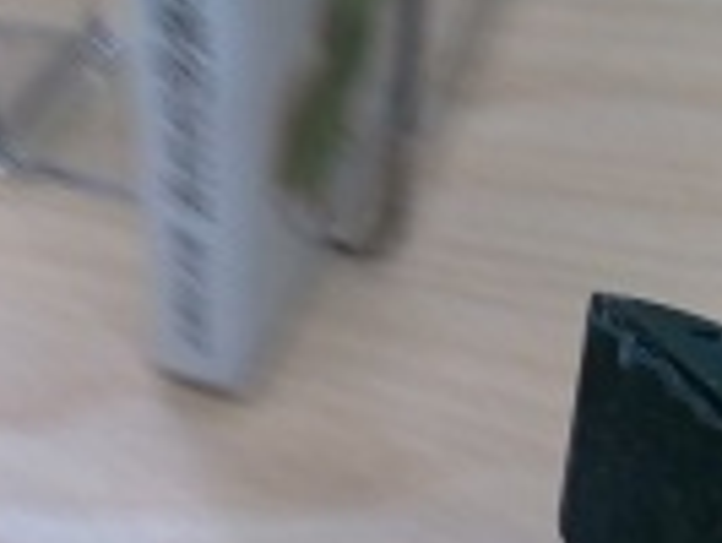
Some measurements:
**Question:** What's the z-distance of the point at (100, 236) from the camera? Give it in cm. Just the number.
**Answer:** 21.7

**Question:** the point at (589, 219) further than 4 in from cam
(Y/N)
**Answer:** Y

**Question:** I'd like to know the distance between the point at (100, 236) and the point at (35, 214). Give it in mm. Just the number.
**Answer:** 15

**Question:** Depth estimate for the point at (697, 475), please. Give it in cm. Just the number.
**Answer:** 8.8

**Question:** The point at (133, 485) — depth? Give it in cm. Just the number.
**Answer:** 17.6

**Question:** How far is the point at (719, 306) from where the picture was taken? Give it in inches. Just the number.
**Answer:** 8.1

